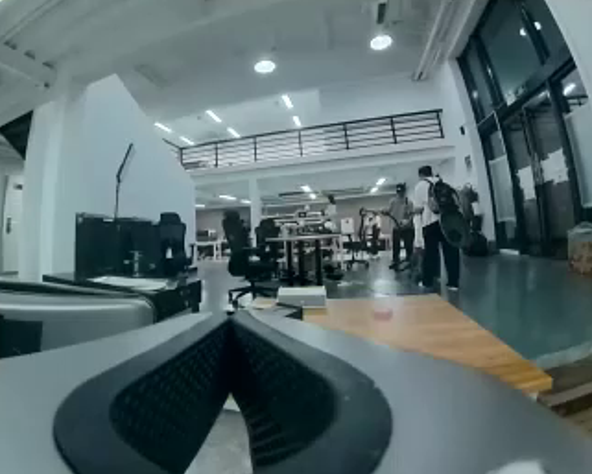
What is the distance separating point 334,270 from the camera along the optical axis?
4865mm

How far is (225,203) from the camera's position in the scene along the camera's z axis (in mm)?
7990

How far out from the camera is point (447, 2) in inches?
157.18

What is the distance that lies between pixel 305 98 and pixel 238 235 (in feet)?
17.873

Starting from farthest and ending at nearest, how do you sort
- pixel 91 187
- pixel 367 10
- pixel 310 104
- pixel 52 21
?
pixel 310 104 > pixel 367 10 > pixel 91 187 > pixel 52 21

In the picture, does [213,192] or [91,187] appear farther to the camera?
[213,192]

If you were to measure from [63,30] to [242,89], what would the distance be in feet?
19.257

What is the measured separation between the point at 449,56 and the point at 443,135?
2.125m

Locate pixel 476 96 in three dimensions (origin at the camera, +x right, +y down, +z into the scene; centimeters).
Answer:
(432.6, -296.0, 560.8)

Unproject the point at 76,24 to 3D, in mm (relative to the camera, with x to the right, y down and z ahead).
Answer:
(-1811, -1763, 1438)

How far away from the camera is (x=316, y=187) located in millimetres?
8145

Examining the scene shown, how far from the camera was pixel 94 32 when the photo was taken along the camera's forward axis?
5.259 feet

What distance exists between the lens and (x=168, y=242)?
3.861 metres

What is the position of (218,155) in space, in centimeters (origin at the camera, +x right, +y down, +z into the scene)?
(-219.3, -231.4, 753.8)

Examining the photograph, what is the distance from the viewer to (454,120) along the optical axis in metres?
6.409

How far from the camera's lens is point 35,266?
7.281ft

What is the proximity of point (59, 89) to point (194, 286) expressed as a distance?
2.352 m

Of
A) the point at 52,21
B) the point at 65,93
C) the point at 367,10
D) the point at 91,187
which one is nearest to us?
the point at 52,21

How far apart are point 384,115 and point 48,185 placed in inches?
303.67

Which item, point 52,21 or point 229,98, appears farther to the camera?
point 229,98

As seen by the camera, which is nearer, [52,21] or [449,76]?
[52,21]

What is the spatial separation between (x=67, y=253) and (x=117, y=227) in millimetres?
724

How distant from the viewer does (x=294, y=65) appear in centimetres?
660.8
